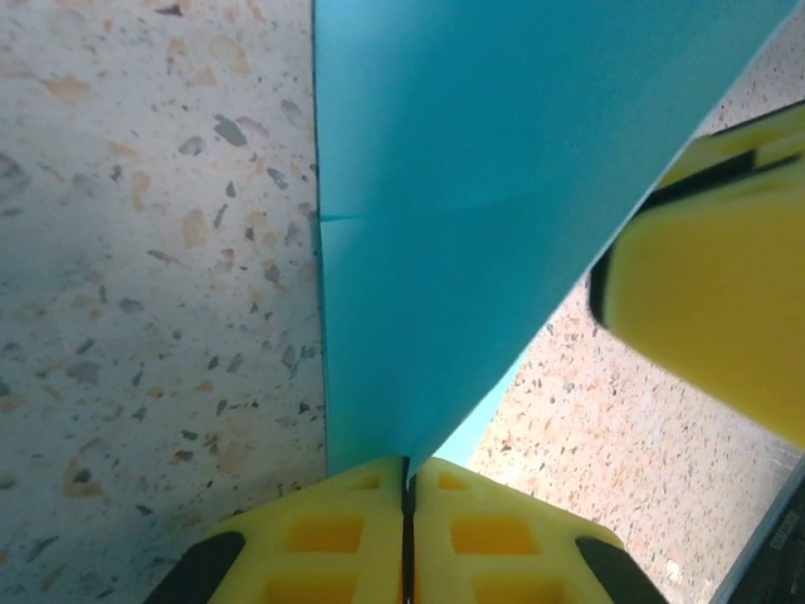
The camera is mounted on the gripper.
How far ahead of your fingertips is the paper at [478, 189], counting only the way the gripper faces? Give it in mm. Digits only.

32

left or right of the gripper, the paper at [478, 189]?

right

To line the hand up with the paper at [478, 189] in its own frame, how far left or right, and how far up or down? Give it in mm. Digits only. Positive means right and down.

(14, -48)

